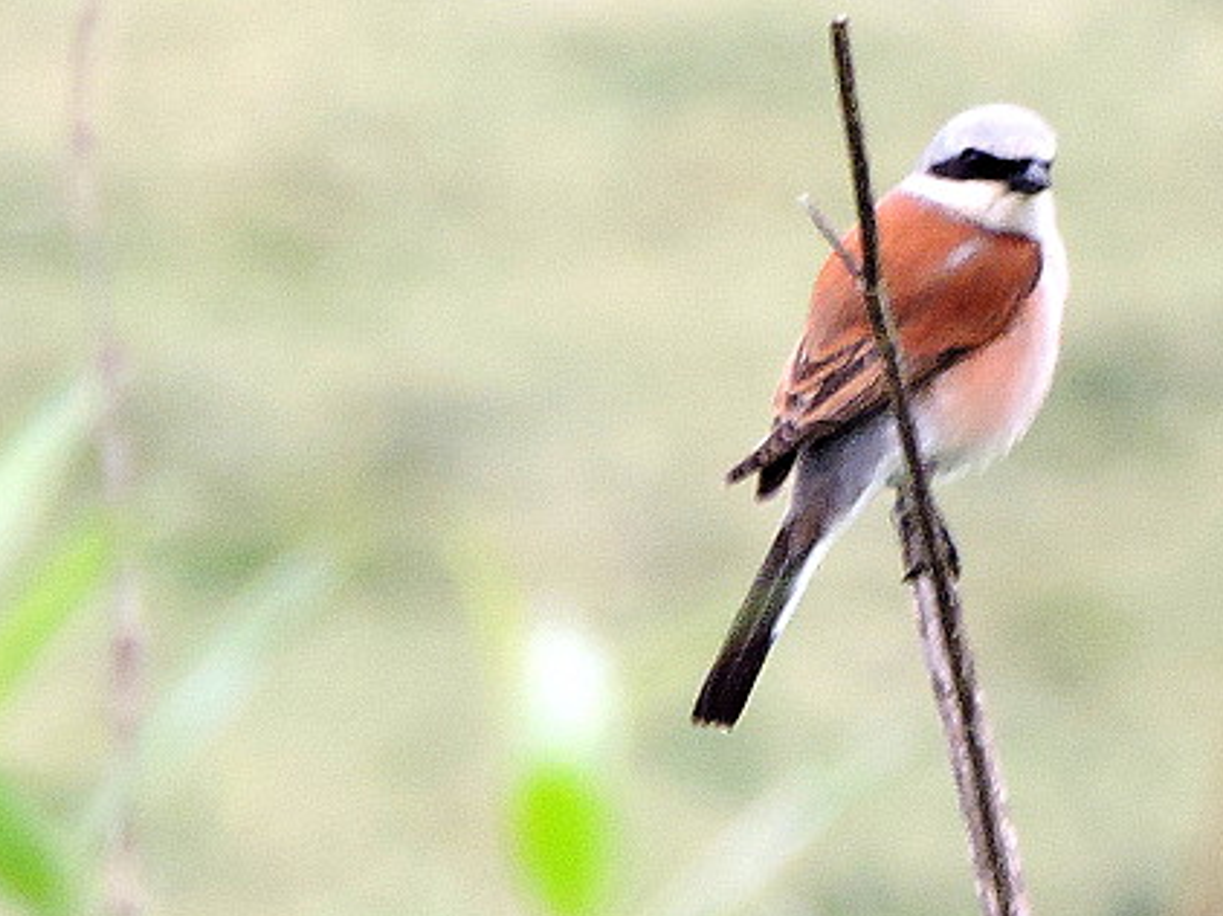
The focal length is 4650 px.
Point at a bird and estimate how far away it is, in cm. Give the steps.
Location: (949, 355)
Edges: (694, 720), (1041, 123)
Size in pixels = sqrt((1041 - 694)**2 + (720 - 123)**2) = 691 px
True size ~ 16.0 cm
Depth = focal length * true size / size in pixels = 4650 * 16.0 / 691 = 107.7 cm
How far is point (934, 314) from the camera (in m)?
1.082
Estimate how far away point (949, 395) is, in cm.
107.2
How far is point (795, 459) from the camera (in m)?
1.059
